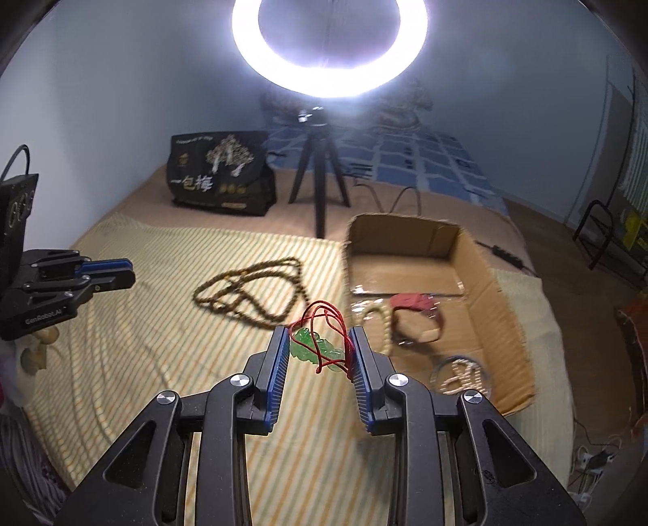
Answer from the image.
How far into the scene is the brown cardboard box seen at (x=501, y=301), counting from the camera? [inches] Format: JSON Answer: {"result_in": 8.6}
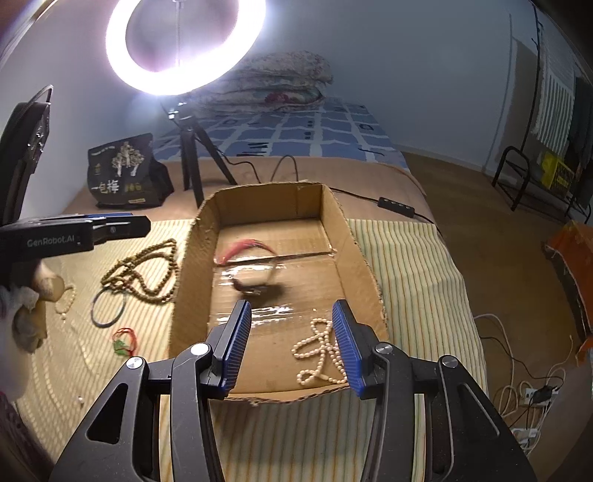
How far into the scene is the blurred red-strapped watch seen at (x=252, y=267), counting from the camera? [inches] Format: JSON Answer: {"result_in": 11.0}
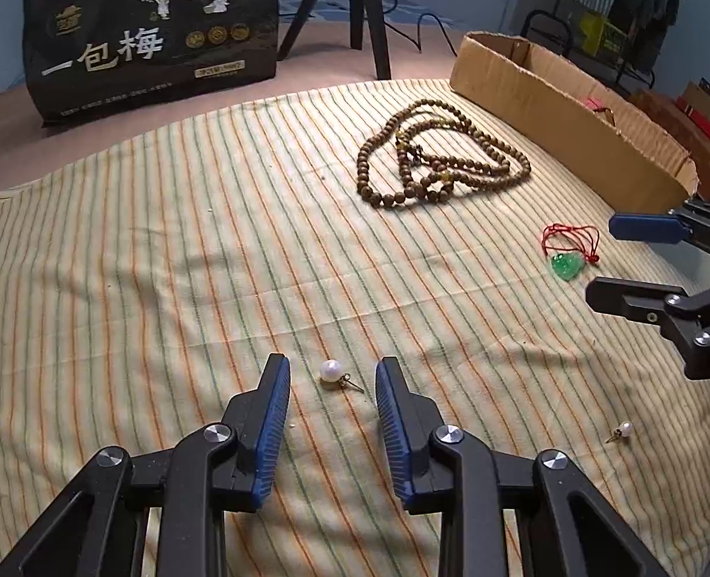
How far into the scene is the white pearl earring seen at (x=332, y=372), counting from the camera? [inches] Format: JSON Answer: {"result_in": 5.4}
